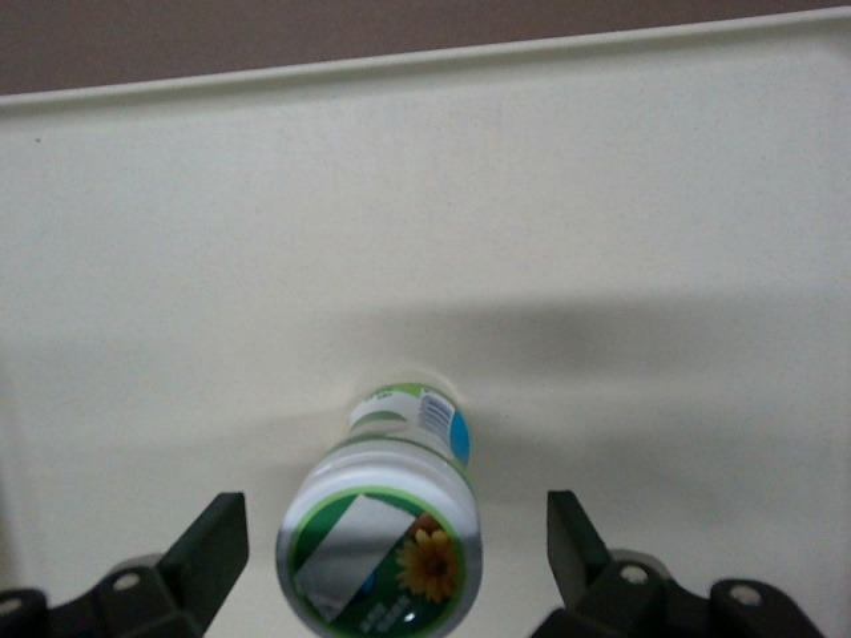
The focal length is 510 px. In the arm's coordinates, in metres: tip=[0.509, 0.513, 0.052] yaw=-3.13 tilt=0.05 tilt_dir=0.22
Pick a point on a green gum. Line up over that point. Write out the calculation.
Green gum: at (384, 538)
Going straight down, the gripper lands at: (399, 495)
Offset right in the picture ~ 0.000 m
Offset up in the picture ~ 0.000 m
Picture right, in the arm's axes = (cos(yaw), sin(yaw)) = (cos(-3.13), sin(-3.13)) = (-1.000, -0.012)
Picture up, in the arm's axes = (-sin(yaw), cos(yaw)) = (0.012, -1.000)
Move = offset right * picture right + offset up * picture up = 0.000 * (-1.000, -0.012) + 0.000 * (0.012, -1.000) = (0.000, 0.000) m
Target = tip + move = (0.509, 0.513) + (0.000, 0.000) = (0.509, 0.513) m
Distance to move = sqrt(0.000**2 + 0.000**2) = 0.000 m
Lined up before moving (within 0.02 m)? 0.000 < 0.02, so yes
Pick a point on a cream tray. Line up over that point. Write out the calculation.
Cream tray: at (533, 198)
Going straight down, the gripper lands at: (399, 495)
Offset right in the picture ~ 0.048 m
Offset up in the picture ~ 0.091 m
Picture right, in the arm's axes = (cos(yaw), sin(yaw)) = (cos(-3.13), sin(-3.13)) = (-1.000, -0.012)
Picture up, in the arm's axes = (-sin(yaw), cos(yaw)) = (0.012, -1.000)
Move = offset right * picture right + offset up * picture up = 0.048 * (-1.000, -0.012) + 0.091 * (0.012, -1.000) = (-0.047, -0.092) m
Target = tip + move = (0.509, 0.513) + (-0.047, -0.092) = (0.462, 0.421) m
Distance to move = sqrt((-0.047)**2 + (-0.092)**2) = 0.103 m
Lined up before moving (within 0.02 m)? 0.103 >= 0.02, so no
